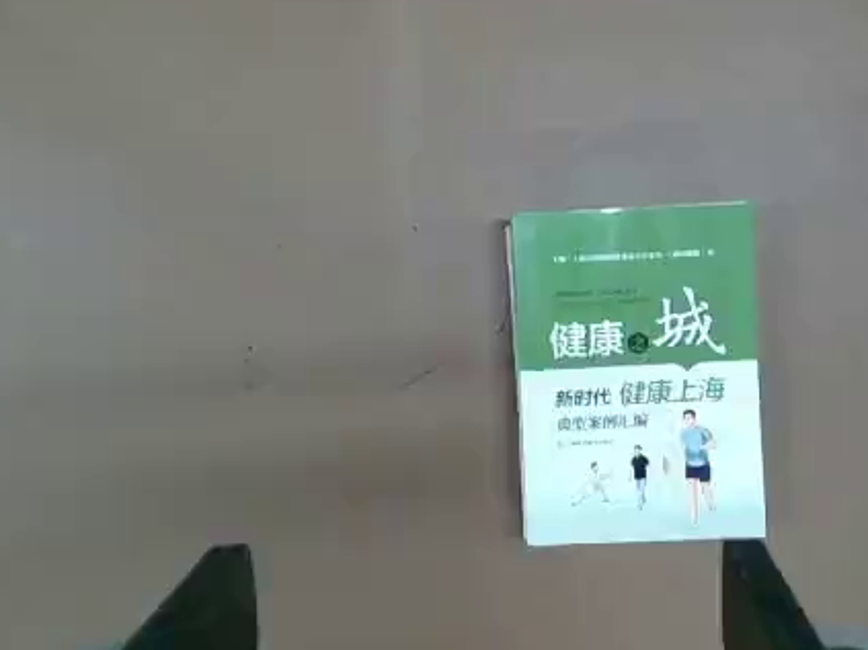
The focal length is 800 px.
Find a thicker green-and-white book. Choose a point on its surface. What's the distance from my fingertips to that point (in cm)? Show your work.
Where the fingertips would meet: pixel (494, 546), depth ≈ 15.6 cm
Thicker green-and-white book: pixel (639, 368), depth ≈ 57.1 cm
Ahead = object depth − fingertip depth = 57.1 − 15.6 = 41.5 cm
Right of the fingertips ≈ 8.1 cm
Down from the fingertips ≈ 1.7 cm
Distance = √(ahead² + right² + down²) = √(41.5² + 8.1² + 1.7²) = 42.3 cm
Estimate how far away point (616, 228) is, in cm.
57.0
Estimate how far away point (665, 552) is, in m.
0.61
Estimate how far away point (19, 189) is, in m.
0.60
